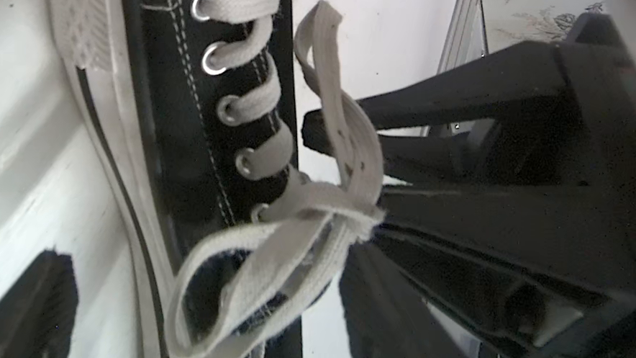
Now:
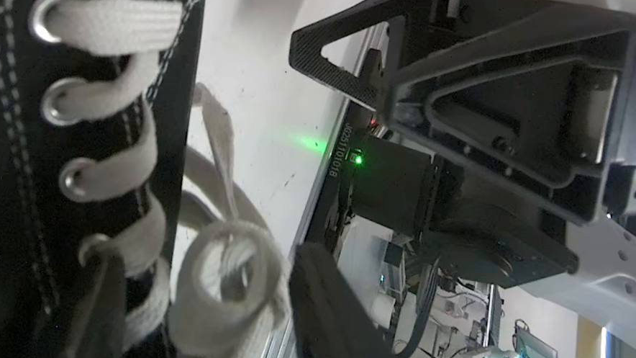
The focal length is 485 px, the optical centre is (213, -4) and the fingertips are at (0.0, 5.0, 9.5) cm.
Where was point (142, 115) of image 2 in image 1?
[266, 62]
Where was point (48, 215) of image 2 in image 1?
[213, 137]
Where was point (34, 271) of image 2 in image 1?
[219, 173]
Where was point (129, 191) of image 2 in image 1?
[264, 115]
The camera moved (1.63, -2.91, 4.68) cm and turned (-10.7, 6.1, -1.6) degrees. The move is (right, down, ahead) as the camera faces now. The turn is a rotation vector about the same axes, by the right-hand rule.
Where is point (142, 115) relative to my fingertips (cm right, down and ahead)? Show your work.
Match in image 1: (266, 62)
Lens distortion: small
Corrected for the turn = (266, 62) rotated by (10.7, -6.1, 1.6) degrees = (213, -28)
Shift in y = -28 - 115 = -143 px
Pixels from centre = -28 - (-4) = -24 px
Depth = (focal length * move down - pixels from centre * move ahead) / shift = (485 * (-2.91) - (-24) * 4.68) / (-143) = (-1411.35 - (-112.32)) / (-143) = -1299.03 / (-143) = 9.1 cm
Right of the camera = (x - centre x) * depth / focal length = (142 - 213) * 9.1 / 485 = -1.3 cm
Down from the camera = (y - centre y) * depth / focal length = (115 - (-4)) * 9.1 / 485 = 2.2 cm
From the fingertips = (right, down, depth) - fingertips = (-1.3, 2.2, 9.1) - (0.0, 5.0, 9.5) = (-1.3, -2.8, -0.4) cm
Is that point where the fingertips would close? no
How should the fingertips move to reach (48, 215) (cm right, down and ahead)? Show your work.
Match in image 1: (213, 137)
Lens distortion: small
Corrected for the turn = (213, 137) rotated by (10.7, -6.1, 1.6) degrees = (159, 42)
Shift in y = 42 - 215 = -173 px
Pixels from centre = 42 - (-4) = 46 px
Depth = (focal length * move down - pixels from centre * move ahead) / shift = (485 * (-2.91) - 46 * 4.68) / (-173) = (-1411.35 - 215.28) / (-173) = -1626.63 / (-173) = 9.4 cm
Right of the camera ≈ -3.2 cm
Down from the camera ≈ 4.0 cm
From the fingertips = (right, down, depth) - fingertips = (-3.2, 4.0, 9.4) - (0.0, 5.0, 9.5) = (-3.2, -1.0, -0.1) cm
Is that point where the fingertips would close? maybe
